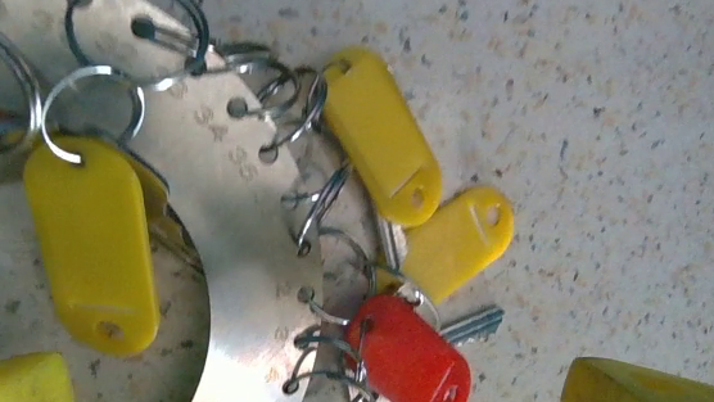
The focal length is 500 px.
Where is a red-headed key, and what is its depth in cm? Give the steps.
Location: (415, 367)
Edges: (379, 392), (437, 332)
Apparent size = sqrt((437 - 379)^2 + (392 - 332)^2) = 83 px
Real size ≈ 2.2 cm
Distance from the camera = focal length * real size / apparent size = 500 * 2.2 / 83 = 13.3 cm
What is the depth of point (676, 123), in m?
0.172
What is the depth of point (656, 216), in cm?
17.0
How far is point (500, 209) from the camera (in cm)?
14.4
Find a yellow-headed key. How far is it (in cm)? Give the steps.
Location: (373, 121)
Edges: (336, 55), (424, 222)
Apparent size = sqrt((424 - 336)^2 + (222 - 55)^2) = 189 px
Real size ≈ 4.9 cm
Distance from the camera = focal length * real size / apparent size = 500 * 4.9 / 189 = 13.0 cm
